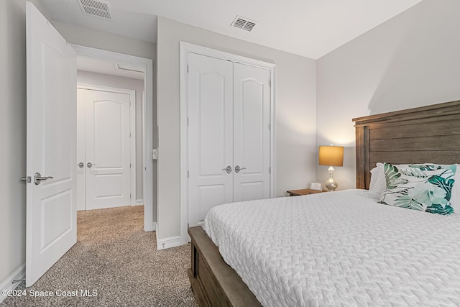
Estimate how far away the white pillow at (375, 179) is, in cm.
199.2
